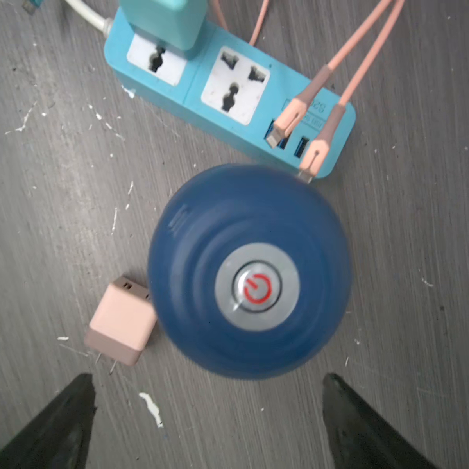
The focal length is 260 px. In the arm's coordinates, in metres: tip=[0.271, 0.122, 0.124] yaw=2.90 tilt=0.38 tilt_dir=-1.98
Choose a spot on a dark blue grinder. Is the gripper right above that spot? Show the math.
Dark blue grinder: at (203, 244)
Spot straight below the gripper: (212, 291)
Gap right in the image ~ -0.007 m
Gap up in the image ~ 0.049 m
Image right, in the arm's axes = (cos(yaw), sin(yaw)) = (cos(2.90), sin(2.90)) = (-0.971, 0.239)
Image up, in the arm's axes = (-sin(yaw), cos(yaw)) = (-0.239, -0.971)
Move = gap right * image right + gap up * image up = -0.007 * (-0.971, 0.239) + 0.049 * (-0.239, -0.971) = (-0.005, -0.049) m
Target = tip + move = (0.271, 0.122) + (-0.005, -0.049) = (0.266, 0.073) m
Distance to move = sqrt((-0.005)**2 + (-0.049)**2) = 0.049 m
Lined up (within 0.02 m)? 0.049 >= 0.02, so no
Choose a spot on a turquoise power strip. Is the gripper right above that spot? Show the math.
Turquoise power strip: at (224, 101)
Spot straight below the gripper: (212, 291)
Gap right in the image ~ 0.006 m
Gap up in the image ~ 0.122 m
Image right, in the arm's axes = (cos(yaw), sin(yaw)) = (cos(2.90), sin(2.90)) = (-0.971, 0.239)
Image up, in the arm's axes = (-sin(yaw), cos(yaw)) = (-0.239, -0.971)
Move = gap right * image right + gap up * image up = 0.006 * (-0.971, 0.239) + 0.122 * (-0.239, -0.971) = (-0.035, -0.117) m
Target = tip + move = (0.271, 0.122) + (-0.035, -0.117) = (0.236, 0.005) m
Distance to move = sqrt((-0.035)**2 + (-0.117)**2) = 0.122 m
Lined up (within 0.02 m)? 0.122 >= 0.02, so no
